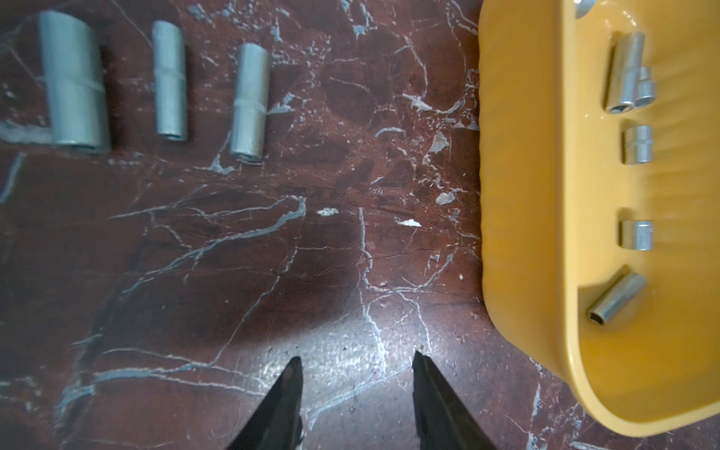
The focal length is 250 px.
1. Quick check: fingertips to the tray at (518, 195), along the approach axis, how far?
4.8 centimetres
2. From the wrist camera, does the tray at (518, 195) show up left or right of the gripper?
Right
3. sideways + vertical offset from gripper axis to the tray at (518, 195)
Right by 7.4 centimetres / up by 4.6 centimetres
